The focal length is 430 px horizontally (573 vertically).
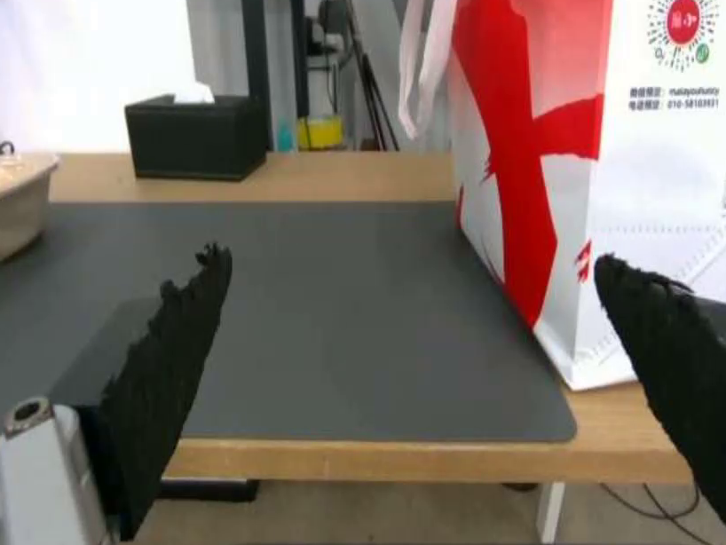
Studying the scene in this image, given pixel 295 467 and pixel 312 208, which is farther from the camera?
pixel 312 208

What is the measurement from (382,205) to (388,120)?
234.6 centimetres

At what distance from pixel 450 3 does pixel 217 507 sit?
1.297 meters

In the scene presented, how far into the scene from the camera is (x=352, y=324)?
402mm

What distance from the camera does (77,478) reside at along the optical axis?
6.4cm

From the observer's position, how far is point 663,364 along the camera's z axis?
94 millimetres

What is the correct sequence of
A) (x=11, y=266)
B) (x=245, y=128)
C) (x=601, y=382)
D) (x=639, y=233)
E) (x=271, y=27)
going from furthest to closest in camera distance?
1. (x=271, y=27)
2. (x=245, y=128)
3. (x=11, y=266)
4. (x=601, y=382)
5. (x=639, y=233)

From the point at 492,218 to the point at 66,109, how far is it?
938mm

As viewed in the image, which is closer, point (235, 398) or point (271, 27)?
point (235, 398)

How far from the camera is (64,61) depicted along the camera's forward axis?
881 mm

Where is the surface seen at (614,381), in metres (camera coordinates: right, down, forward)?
(0.190, 0.062, 0.318)

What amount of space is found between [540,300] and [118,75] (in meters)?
0.898

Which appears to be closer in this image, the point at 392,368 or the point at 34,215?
the point at 392,368

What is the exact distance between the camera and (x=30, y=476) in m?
0.060

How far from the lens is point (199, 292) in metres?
0.103

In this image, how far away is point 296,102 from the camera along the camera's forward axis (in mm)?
1541

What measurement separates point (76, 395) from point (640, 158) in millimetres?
312

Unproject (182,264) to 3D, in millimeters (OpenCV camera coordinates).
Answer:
(-208, -7, 505)

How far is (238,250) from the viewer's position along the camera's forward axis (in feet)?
1.724

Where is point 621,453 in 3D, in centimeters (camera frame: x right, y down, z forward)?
(17.7, 9.2, 28.7)

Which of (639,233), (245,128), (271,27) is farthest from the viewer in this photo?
(271,27)

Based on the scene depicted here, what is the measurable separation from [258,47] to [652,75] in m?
0.884

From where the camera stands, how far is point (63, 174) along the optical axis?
31.37 inches
